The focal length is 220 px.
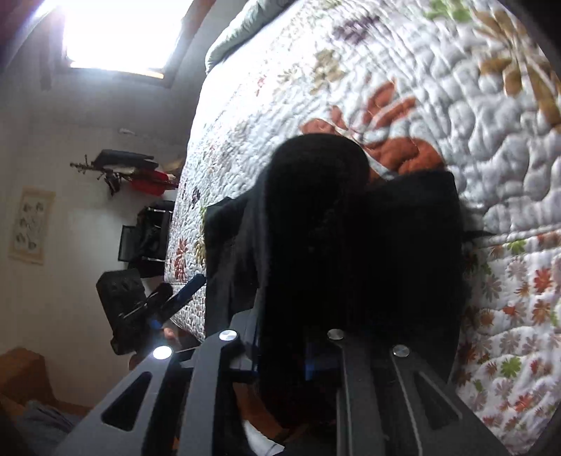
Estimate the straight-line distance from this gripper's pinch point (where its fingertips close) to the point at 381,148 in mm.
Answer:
129

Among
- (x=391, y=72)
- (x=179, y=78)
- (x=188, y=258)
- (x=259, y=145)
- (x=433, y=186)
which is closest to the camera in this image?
(x=433, y=186)

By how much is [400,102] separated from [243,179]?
28.4cm

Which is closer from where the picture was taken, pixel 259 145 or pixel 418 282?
pixel 418 282

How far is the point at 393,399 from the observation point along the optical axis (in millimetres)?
50

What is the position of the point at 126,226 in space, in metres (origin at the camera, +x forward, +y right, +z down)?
(2.075, -1.822, -0.152)

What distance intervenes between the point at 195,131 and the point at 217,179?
33.65 inches

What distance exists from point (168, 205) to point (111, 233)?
85.2cm

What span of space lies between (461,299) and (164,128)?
3120mm

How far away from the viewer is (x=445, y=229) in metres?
0.087

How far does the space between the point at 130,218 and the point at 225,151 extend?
92.42 inches

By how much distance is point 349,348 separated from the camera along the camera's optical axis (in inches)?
2.90

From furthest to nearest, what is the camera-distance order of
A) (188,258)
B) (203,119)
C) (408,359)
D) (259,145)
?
(203,119), (188,258), (259,145), (408,359)

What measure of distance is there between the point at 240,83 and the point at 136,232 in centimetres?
205.1

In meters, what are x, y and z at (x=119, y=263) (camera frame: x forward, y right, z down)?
(1.976, -1.865, 0.282)

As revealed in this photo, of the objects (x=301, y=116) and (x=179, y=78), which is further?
(x=179, y=78)

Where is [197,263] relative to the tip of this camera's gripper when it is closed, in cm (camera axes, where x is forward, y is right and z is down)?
(39.1, -21.4, 2.7)

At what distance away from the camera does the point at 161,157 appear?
95.98 inches

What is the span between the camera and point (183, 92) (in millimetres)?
1838

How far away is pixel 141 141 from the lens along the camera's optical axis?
7.346 feet

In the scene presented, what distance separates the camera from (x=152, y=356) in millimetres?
67

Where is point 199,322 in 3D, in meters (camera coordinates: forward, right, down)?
(0.451, -0.188, 0.194)

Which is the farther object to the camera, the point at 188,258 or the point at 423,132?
the point at 188,258

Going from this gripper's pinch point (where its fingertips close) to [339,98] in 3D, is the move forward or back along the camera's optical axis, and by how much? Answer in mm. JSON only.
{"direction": "forward", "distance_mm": 54}

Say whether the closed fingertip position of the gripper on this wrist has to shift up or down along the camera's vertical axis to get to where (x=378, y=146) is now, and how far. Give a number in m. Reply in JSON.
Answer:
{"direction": "up", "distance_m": 0.107}

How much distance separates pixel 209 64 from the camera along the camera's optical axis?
1.093 m

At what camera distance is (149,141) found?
2317mm
